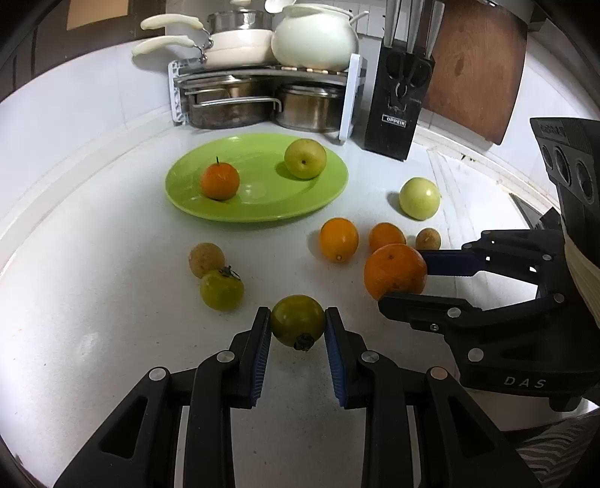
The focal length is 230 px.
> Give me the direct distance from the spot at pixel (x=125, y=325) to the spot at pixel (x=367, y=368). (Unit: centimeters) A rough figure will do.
17 cm.
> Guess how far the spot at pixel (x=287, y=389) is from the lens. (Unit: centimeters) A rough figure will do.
12 cm.
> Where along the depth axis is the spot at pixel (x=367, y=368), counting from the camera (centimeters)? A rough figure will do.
7 cm.
